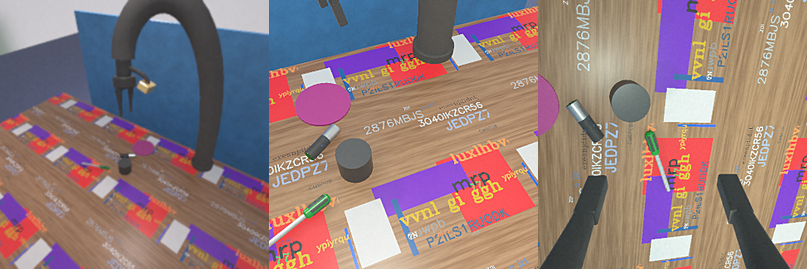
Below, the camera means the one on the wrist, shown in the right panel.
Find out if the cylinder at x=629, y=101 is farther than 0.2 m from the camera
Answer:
Yes
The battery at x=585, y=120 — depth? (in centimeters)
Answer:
33.9
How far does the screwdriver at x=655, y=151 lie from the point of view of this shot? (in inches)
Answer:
15.6
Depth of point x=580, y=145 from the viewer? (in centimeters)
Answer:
37.0
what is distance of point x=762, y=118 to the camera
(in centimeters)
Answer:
46.5
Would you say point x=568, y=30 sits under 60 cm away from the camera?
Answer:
Yes
